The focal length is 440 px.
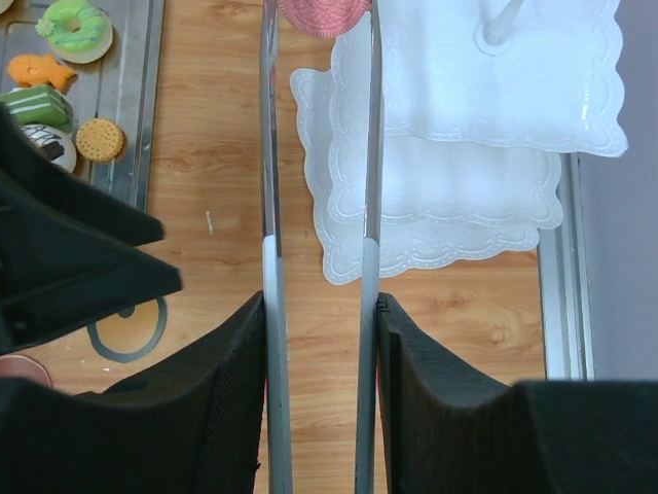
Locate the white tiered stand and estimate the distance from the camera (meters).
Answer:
(498, 103), 0.244 meters

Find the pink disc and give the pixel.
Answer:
(323, 15)

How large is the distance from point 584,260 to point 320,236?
0.329 m

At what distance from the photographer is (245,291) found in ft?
1.600

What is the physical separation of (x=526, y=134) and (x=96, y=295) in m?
0.240

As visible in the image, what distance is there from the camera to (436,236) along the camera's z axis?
1.610 ft

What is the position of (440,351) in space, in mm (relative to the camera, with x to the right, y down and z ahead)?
(24, 22, 93)

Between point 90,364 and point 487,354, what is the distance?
42.9 cm

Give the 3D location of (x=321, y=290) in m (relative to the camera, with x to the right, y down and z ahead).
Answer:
(-0.008, 0.048, 0.492)

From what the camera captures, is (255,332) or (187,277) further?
(187,277)

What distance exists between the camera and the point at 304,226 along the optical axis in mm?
499

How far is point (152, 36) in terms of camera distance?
0.511 meters

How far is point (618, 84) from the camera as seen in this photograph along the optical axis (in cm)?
24.6

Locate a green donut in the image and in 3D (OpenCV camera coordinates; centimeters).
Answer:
(73, 26), at (-27.8, -24.0, 48.6)

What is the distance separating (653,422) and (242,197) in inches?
19.23

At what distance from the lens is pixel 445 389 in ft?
0.228

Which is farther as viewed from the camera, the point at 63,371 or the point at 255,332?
the point at 63,371

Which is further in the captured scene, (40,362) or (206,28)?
(206,28)

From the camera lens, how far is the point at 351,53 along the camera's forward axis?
371mm

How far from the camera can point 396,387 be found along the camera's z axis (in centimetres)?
8.3
